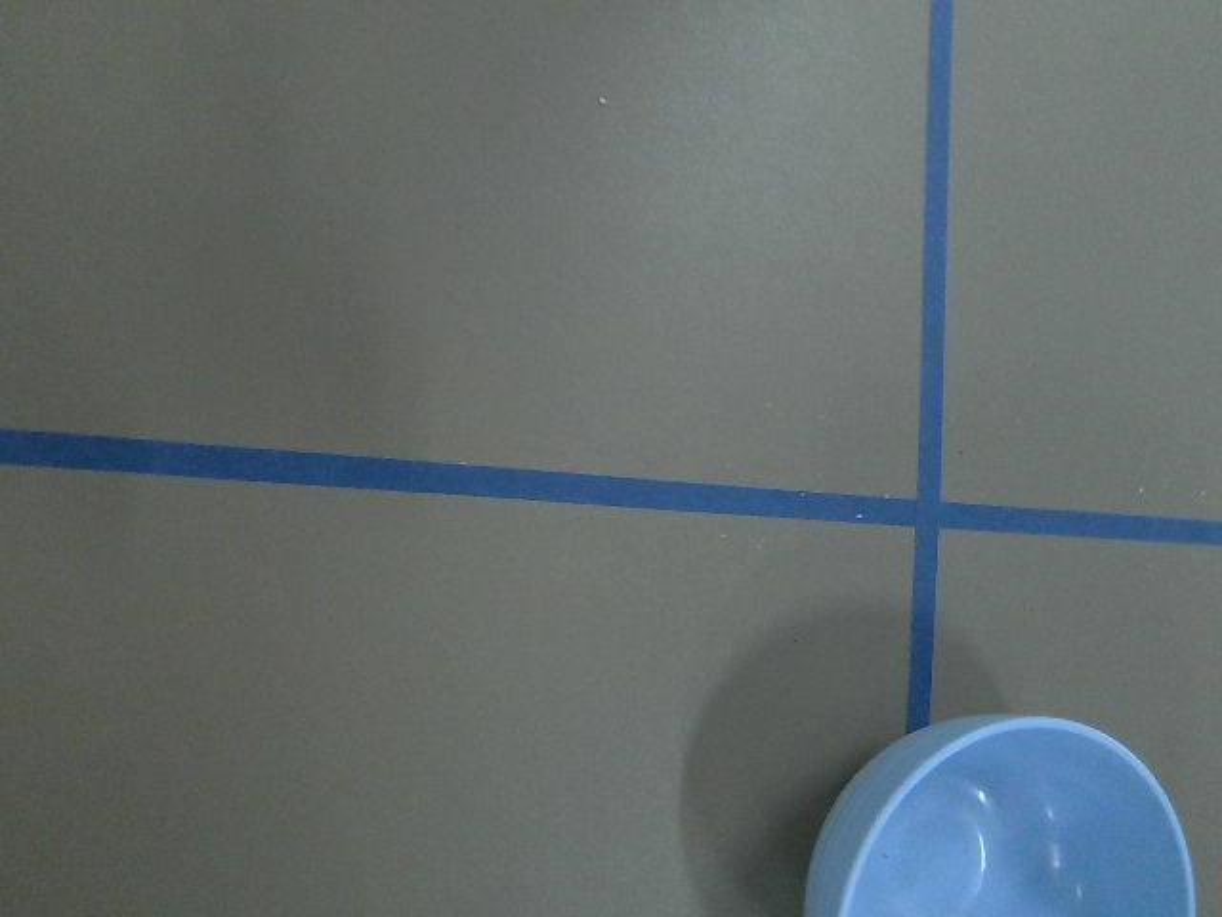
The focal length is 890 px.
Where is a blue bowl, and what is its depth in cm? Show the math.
Location: (986, 816)
Edges: (829, 816), (1175, 816)
Size in pixels = 1175 − 829 = 346 px
Physical size ≈ 11.2 cm
Depth = focal length × physical size / size in pixels = 890 × 11.2 / 346 = 28.8 cm
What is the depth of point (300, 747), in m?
0.27
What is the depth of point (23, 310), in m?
0.25
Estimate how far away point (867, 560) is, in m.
0.32
